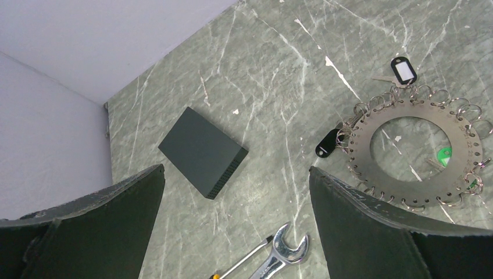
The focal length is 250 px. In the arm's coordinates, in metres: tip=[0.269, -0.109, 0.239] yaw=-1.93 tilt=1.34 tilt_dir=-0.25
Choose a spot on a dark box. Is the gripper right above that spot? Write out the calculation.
Dark box: pixel (200, 151)
Where the gripper would land: (312, 218)
Gap right in the picture: about -0.176 m
Gap up in the picture: about 0.116 m
Picture right, in the arm's axes = (cos(yaw), sin(yaw)) = (cos(-1.93), sin(-1.93)) = (-0.352, -0.936)
Picture up, in the arm's axes = (-sin(yaw), cos(yaw)) = (0.936, -0.352)
Move = gap right * picture right + gap up * picture up = -0.176 * (-0.352, -0.936) + 0.116 * (0.936, -0.352) = (0.171, 0.124) m
Target = tip + move = (0.269, -0.109) + (0.171, 0.124) = (0.440, 0.015) m
Length of the move = sqrt(0.171^2 + 0.124^2) = 0.211 m
Lined up (within 0.02 m)? 0.211 >= 0.02, so no
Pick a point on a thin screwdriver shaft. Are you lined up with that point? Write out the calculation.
Thin screwdriver shaft: pixel (252, 252)
Where the gripper would land: (312, 218)
Gap right in the picture: about -0.090 m
Gap up in the picture: about -0.043 m
Picture right, in the arm's axes = (cos(yaw), sin(yaw)) = (cos(-1.93), sin(-1.93)) = (-0.352, -0.936)
Picture up, in the arm's axes = (-sin(yaw), cos(yaw)) = (0.936, -0.352)
Move = gap right * picture right + gap up * picture up = -0.090 * (-0.352, -0.936) + (-0.043) * (0.936, -0.352) = (-0.009, 0.099) m
Target = tip + move = (0.269, -0.109) + (-0.009, 0.099) = (0.260, -0.010) m
Length of the move = sqrt((-0.009)^2 + 0.099^2) = 0.099 m
Lined up (within 0.02 m)? 0.099 >= 0.02, so no
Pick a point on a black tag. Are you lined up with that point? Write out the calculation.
Black tag: pixel (327, 142)
Where the gripper would land: (312, 218)
Gap right in the picture: about 0.031 m
Gap up in the picture: about 0.101 m
Picture right, in the arm's axes = (cos(yaw), sin(yaw)) = (cos(-1.93), sin(-1.93)) = (-0.352, -0.936)
Picture up, in the arm's axes = (-sin(yaw), cos(yaw)) = (0.936, -0.352)
Move = gap right * picture right + gap up * picture up = 0.031 * (-0.352, -0.936) + 0.101 * (0.936, -0.352) = (0.084, -0.065) m
Target = tip + move = (0.269, -0.109) + (0.084, -0.065) = (0.353, -0.174) m
Length of the move = sqrt(0.084^2 + (-0.065)^2) = 0.106 m
Lined up (within 0.02 m)? 0.106 >= 0.02, so no
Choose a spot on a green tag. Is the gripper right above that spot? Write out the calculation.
Green tag: pixel (443, 156)
Where the gripper would land: (312, 218)
Gap right in the picture: about 0.162 m
Gap up in the picture: about 0.062 m
Picture right, in the arm's axes = (cos(yaw), sin(yaw)) = (cos(-1.93), sin(-1.93)) = (-0.352, -0.936)
Picture up, in the arm's axes = (-sin(yaw), cos(yaw)) = (0.936, -0.352)
Move = gap right * picture right + gap up * picture up = 0.162 * (-0.352, -0.936) + 0.062 * (0.936, -0.352) = (0.001, -0.173) m
Target = tip + move = (0.269, -0.109) + (0.001, -0.173) = (0.270, -0.282) m
Length of the move = sqrt(0.001^2 + (-0.173)^2) = 0.173 m
Lined up (within 0.02 m)? 0.173 >= 0.02, so no
